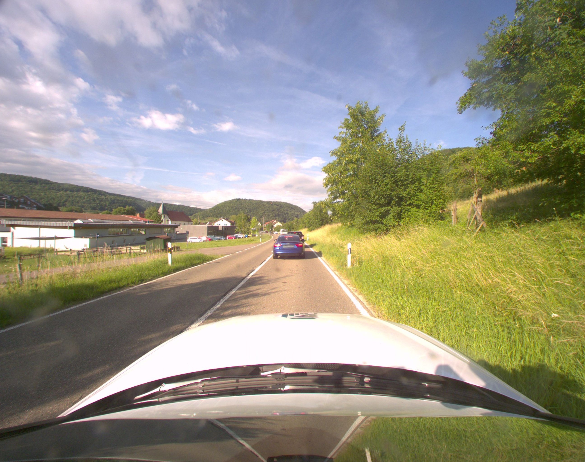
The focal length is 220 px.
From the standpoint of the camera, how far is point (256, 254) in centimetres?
1478

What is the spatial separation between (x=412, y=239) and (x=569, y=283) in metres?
6.64

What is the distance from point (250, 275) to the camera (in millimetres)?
7583

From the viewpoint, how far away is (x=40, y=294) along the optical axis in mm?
4778

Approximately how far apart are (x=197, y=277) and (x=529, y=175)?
11.1 meters

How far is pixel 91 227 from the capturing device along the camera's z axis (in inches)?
1751

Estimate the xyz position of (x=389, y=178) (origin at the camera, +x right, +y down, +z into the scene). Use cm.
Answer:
(619, -333, 1453)

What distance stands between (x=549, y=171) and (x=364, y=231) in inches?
545

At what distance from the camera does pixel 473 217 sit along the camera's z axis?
8833 millimetres

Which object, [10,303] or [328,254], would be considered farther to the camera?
[328,254]

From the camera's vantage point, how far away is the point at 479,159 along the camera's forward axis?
536 cm

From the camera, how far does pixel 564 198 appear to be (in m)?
5.78

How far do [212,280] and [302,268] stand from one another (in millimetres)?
3573

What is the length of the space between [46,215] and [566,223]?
83172 millimetres

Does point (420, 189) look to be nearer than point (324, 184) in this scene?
Yes

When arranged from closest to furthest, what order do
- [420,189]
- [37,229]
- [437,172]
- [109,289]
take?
[109,289], [437,172], [420,189], [37,229]

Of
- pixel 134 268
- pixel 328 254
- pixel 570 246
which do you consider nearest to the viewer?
pixel 570 246

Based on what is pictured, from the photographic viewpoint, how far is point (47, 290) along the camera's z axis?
16.6ft

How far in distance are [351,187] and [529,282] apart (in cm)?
1980

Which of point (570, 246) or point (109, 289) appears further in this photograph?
point (109, 289)

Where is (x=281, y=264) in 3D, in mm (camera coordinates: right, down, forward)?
(-729, 1625, 10394)

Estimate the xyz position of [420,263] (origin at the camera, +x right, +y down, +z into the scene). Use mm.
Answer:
(3489, 950, 6165)

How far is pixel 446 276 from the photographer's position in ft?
16.6
